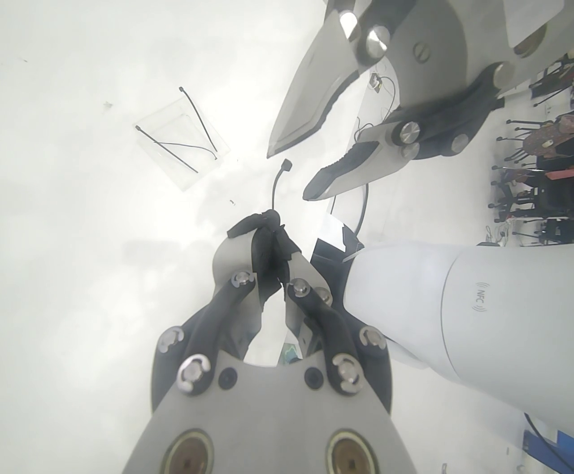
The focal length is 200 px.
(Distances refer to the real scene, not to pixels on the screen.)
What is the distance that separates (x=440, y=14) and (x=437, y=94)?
0.088ft

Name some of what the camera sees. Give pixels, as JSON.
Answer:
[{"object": "thin black zip tie", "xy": [286, 166]}, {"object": "clear plastic bag", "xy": [180, 165]}]

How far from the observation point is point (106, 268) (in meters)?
0.28

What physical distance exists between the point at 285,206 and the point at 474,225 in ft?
10.85

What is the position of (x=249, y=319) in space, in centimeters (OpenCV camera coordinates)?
(-1.2, 3.9, 9.1)

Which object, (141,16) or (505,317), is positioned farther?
(141,16)

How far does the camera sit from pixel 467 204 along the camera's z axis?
2.46 meters

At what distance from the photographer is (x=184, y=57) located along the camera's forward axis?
321mm

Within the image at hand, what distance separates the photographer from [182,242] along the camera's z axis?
0.32 metres

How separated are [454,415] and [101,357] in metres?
3.42

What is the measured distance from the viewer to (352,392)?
2.16 inches

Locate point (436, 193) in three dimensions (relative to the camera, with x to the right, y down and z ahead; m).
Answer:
(1.685, -0.437, 2.099)

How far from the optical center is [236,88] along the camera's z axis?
14.28 inches

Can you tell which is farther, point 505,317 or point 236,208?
point 236,208

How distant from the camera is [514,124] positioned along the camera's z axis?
3.13 meters

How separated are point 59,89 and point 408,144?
39.8 centimetres

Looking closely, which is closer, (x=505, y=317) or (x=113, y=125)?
(x=505, y=317)

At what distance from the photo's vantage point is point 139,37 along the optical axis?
0.29 metres
